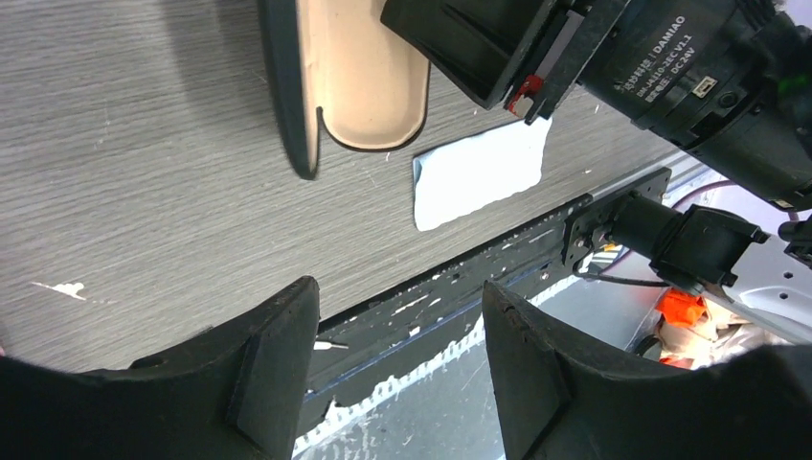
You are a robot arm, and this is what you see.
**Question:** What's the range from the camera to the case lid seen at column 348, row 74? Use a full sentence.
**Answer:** The case lid seen at column 348, row 74 is at a depth of 20.9 cm.

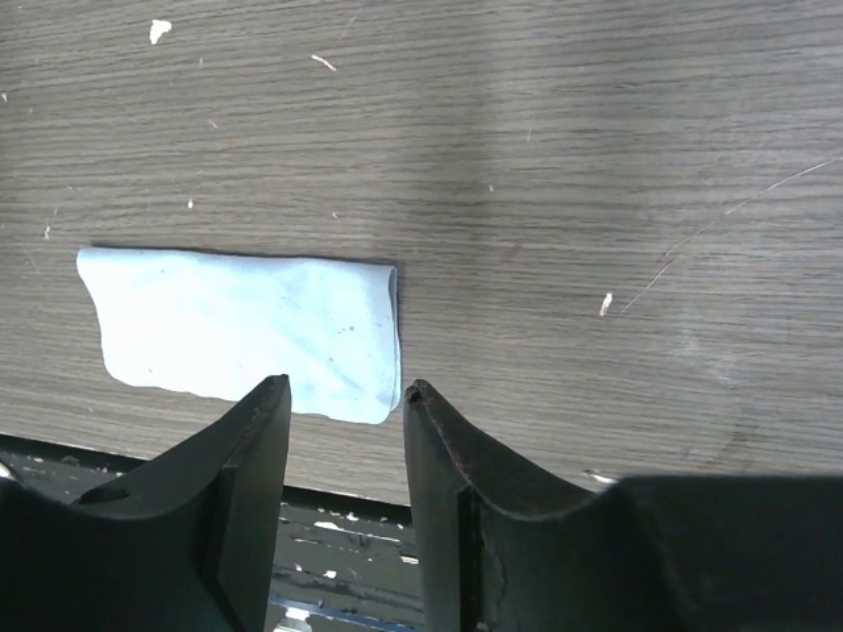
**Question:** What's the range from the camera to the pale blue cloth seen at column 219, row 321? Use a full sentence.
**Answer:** The pale blue cloth is at a depth of 23.9 cm.

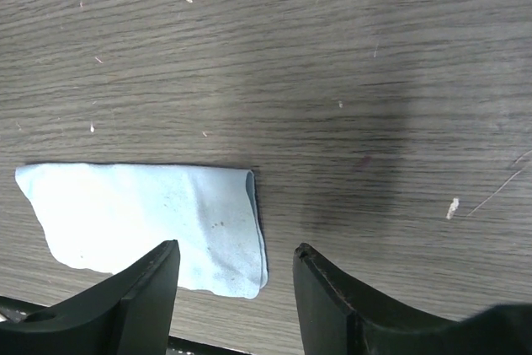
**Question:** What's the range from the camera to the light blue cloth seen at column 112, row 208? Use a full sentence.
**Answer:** The light blue cloth is at a depth of 19.1 cm.

